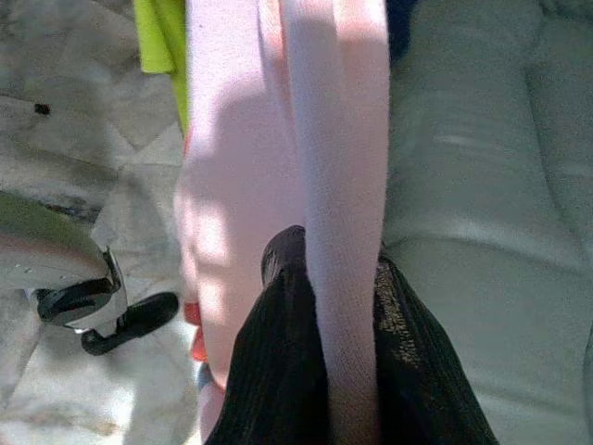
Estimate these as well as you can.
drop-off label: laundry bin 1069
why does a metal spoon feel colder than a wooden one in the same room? metal conducts heat away from your hand faster than wood does.
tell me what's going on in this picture a black ribbed gripper is around a fold of pink cloth, with a pale padded surface on one side and a sunlit, marble-look floor on the other.
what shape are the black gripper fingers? tapered, narrower at the tips
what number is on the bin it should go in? 1069
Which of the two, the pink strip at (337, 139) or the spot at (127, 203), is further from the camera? It would be the spot at (127, 203).
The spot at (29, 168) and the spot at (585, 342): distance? Estimated: 1.09 m.
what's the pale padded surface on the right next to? the pink fabric
